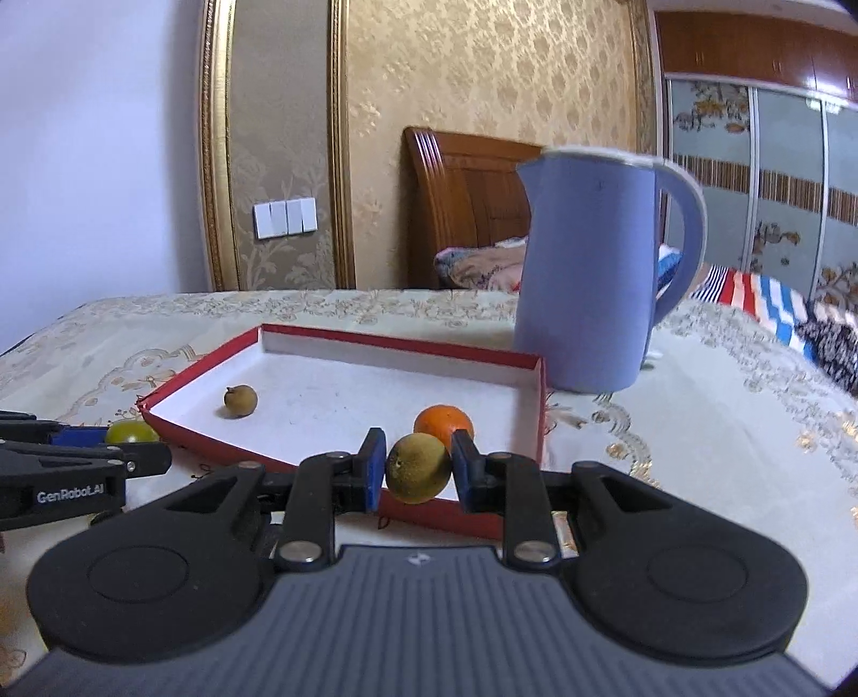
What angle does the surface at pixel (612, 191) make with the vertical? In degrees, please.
4
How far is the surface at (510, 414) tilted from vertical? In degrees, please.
86
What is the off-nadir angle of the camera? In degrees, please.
64
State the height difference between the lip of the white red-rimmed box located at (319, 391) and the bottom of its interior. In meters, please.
0.032
